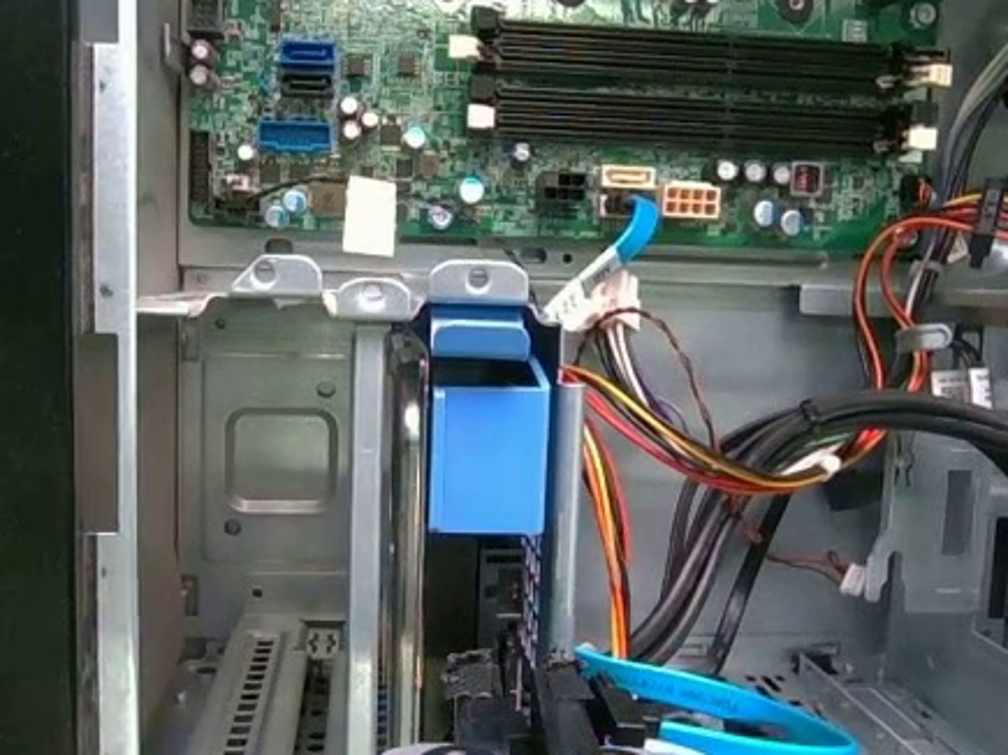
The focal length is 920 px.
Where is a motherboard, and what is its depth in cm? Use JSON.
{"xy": [531, 15], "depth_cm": 29.6}
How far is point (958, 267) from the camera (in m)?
0.300
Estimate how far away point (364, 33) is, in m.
0.292
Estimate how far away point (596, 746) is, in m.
0.122
